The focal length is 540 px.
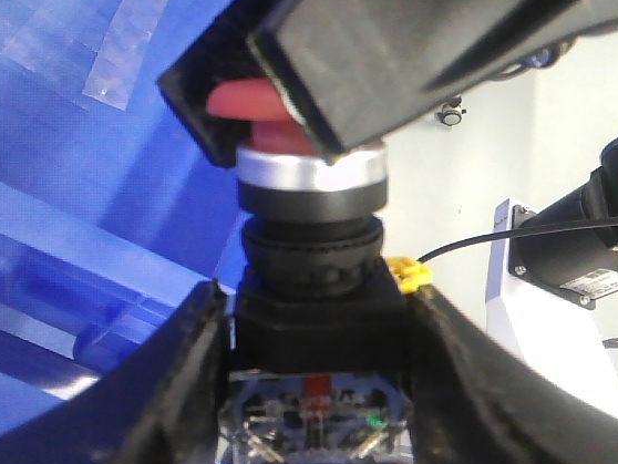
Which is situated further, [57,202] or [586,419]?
[57,202]

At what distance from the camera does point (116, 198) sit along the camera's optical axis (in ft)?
1.229

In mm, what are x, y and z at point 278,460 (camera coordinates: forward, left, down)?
(107, 6, 43)

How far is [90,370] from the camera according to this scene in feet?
1.055

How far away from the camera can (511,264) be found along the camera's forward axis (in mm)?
491

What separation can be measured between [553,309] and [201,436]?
46.1cm

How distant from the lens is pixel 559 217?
1.492 feet

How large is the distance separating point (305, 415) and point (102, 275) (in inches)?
3.89

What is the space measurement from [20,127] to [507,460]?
37.8 centimetres

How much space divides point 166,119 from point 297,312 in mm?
347

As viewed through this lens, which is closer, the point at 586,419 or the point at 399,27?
the point at 586,419

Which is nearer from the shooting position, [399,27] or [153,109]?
[399,27]

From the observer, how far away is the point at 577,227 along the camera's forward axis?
428 millimetres

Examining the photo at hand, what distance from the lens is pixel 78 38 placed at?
40.2 centimetres

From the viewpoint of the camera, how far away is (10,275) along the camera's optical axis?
0.654 feet

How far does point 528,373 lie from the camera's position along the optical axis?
0.259 feet

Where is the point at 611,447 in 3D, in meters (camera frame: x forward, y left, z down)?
(0.059, -0.032, 0.023)

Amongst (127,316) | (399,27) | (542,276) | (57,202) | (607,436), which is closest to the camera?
(607,436)

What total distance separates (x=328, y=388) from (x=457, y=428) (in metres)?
0.029

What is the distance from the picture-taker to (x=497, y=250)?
504mm

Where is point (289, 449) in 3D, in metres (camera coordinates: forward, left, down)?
(0.106, 0.004, 0.041)

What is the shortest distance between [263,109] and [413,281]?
4.7 cm

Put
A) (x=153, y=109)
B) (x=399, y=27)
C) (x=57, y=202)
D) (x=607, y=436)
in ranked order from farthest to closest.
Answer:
(x=153, y=109) > (x=57, y=202) > (x=399, y=27) > (x=607, y=436)
